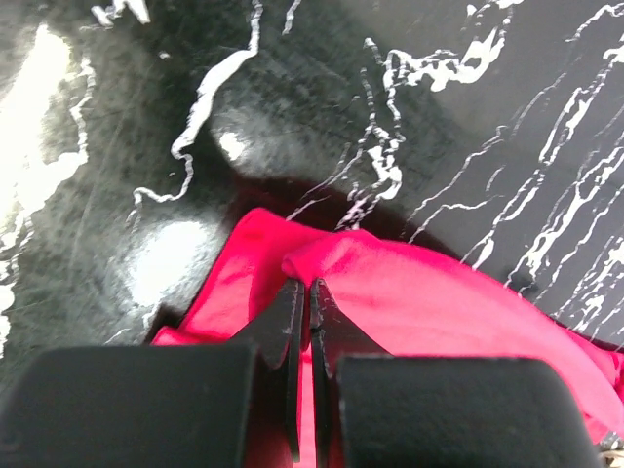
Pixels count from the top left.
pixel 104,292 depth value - 16.4 centimeters
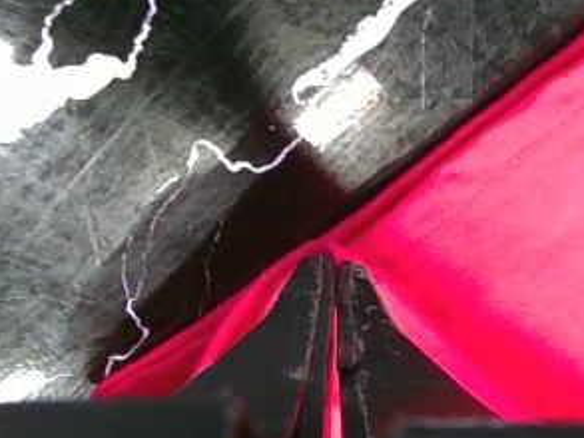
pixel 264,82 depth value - 15.0 centimeters
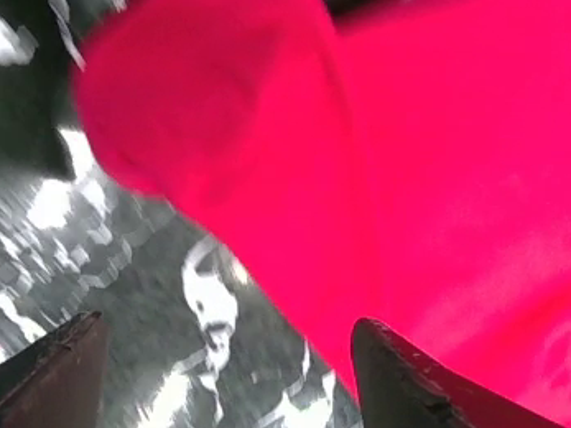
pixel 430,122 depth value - 19.5 centimeters
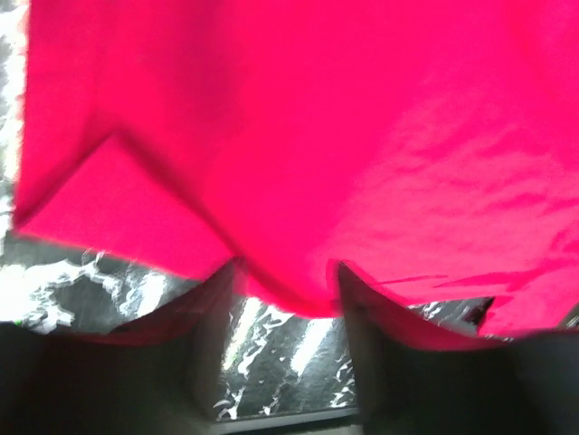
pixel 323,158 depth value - 19.1 centimeters
